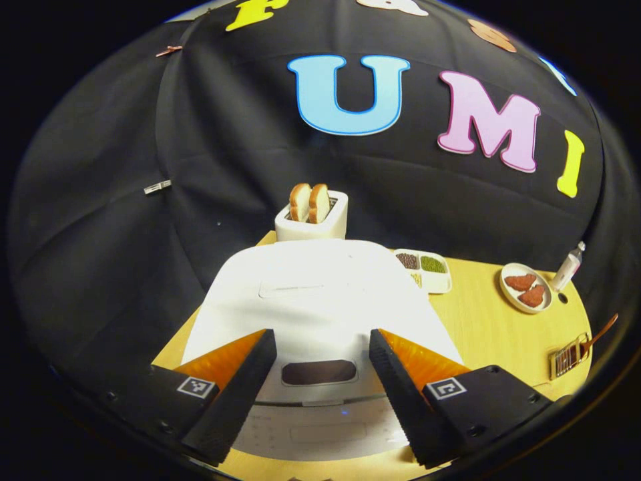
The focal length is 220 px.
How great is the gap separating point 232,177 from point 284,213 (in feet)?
1.08

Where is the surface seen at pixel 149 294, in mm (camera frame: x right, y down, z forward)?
(-656, 230, 600)

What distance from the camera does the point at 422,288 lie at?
0.43 m

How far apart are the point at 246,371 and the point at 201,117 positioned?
767mm

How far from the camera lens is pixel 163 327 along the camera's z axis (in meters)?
0.66

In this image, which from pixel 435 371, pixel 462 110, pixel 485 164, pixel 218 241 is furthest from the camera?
pixel 218 241

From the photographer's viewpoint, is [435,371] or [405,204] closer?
[435,371]

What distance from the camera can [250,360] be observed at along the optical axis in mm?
104

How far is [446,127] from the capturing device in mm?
413

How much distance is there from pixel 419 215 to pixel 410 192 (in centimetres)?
8.3

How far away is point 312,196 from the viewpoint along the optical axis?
1.388 feet

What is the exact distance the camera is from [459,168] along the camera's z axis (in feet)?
1.52

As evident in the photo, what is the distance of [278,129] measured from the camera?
52.6cm

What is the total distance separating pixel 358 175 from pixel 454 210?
1.008 ft

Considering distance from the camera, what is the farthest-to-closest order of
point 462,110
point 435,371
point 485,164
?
point 485,164 > point 462,110 > point 435,371

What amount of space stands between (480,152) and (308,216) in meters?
0.52

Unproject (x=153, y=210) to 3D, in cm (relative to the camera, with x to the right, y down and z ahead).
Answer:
(-59.3, -12.6, 57.9)

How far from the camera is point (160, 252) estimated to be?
640 millimetres

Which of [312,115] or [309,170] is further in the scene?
[309,170]

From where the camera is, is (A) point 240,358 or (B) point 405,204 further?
(B) point 405,204

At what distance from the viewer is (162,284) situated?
2.152ft

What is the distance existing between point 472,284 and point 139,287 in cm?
107.1

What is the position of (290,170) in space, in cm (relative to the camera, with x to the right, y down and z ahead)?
(-8.6, -23.2, 58.5)
